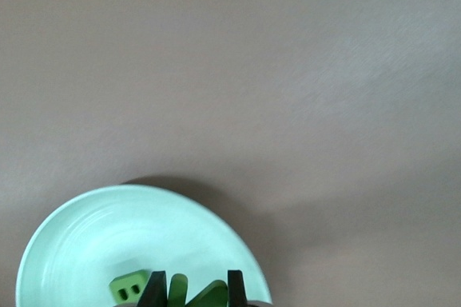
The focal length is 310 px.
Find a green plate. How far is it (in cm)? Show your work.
Location: (111, 232)
Edge pixels: (19, 269), (238, 237)
Span in the image = √((238 - 19)² + (269 - 237)²) = 221 px
True span ≈ 16.1 cm
Depth = focal length · true span / span in the image = 310 · 16.1 / 221 = 22.6 cm
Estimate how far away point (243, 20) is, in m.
0.20
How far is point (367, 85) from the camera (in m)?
0.19
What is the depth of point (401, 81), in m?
0.19
